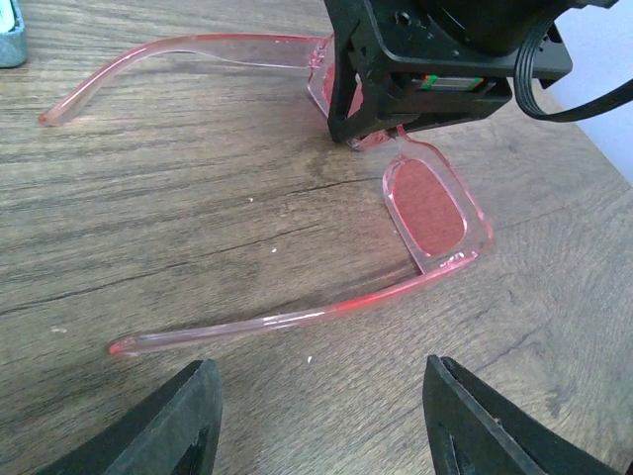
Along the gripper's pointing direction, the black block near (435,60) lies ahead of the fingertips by 7 cm.
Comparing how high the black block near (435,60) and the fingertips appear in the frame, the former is higher.
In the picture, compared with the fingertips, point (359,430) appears lower.
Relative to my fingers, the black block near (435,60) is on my right.
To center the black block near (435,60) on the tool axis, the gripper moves 4 cm right and 7 cm up.
